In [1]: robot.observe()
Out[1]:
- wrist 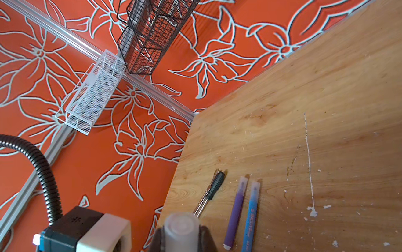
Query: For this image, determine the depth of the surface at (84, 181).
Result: 682mm
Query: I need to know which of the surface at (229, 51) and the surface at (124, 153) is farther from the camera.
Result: The surface at (124, 153)
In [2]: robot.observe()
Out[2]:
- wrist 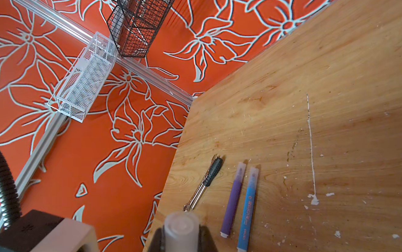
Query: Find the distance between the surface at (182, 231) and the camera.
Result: 85mm
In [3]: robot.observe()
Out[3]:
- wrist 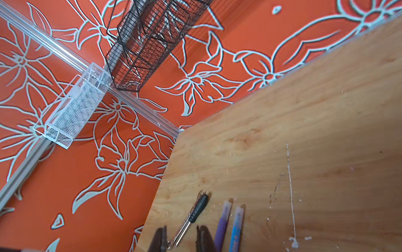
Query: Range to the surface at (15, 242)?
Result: 543mm
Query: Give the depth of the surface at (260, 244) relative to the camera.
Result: 358mm
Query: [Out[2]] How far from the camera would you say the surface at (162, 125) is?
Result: 862mm
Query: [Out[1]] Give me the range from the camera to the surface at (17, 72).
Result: 649mm
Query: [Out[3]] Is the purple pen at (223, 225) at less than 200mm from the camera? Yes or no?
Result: No
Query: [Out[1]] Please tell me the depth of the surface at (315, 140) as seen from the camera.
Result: 367mm
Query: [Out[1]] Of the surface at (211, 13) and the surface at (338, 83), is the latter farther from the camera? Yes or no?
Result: No
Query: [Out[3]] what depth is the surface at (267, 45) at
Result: 533mm
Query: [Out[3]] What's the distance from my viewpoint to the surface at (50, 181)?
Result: 630mm
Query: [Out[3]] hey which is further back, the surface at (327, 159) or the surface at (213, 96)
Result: The surface at (213, 96)
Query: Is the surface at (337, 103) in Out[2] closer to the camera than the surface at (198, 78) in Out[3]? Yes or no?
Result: Yes
